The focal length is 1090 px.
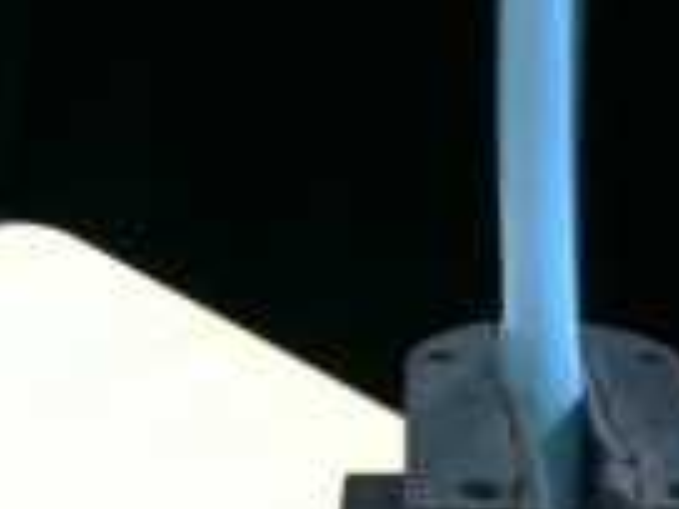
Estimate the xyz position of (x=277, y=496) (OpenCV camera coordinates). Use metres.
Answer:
(-0.024, 0.095, 0.421)

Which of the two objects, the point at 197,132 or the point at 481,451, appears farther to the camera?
the point at 197,132

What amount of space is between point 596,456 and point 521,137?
0.028 meters

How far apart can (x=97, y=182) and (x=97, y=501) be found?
100.0 cm

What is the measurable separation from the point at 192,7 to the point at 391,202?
320mm

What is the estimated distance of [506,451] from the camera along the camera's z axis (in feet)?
0.275

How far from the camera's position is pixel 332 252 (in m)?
1.181

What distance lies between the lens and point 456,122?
106.9cm

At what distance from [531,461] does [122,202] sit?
129.3 centimetres

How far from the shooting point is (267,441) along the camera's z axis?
454 mm

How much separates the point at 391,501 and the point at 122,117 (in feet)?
4.170

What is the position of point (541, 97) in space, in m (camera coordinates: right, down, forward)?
(0.018, -0.013, 0.093)

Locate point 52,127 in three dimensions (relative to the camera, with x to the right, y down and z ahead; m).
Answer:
(-0.345, -0.152, 1.379)

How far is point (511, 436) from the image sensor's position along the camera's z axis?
87 millimetres

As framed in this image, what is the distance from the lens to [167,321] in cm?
52.3

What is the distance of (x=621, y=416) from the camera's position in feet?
0.290

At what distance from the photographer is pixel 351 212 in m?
1.158

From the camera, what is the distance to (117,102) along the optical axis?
1.318 meters

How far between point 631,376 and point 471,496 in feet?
0.084
